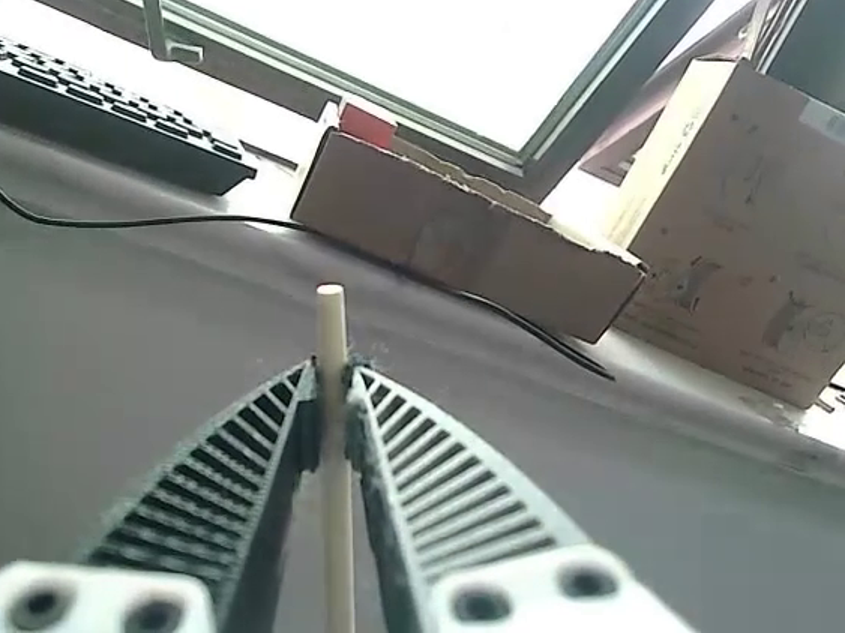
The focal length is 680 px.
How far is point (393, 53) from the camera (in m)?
0.702
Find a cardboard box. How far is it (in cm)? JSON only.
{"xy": [436, 221], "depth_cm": 33.9}
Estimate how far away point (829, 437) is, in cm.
44.6
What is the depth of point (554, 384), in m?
0.383
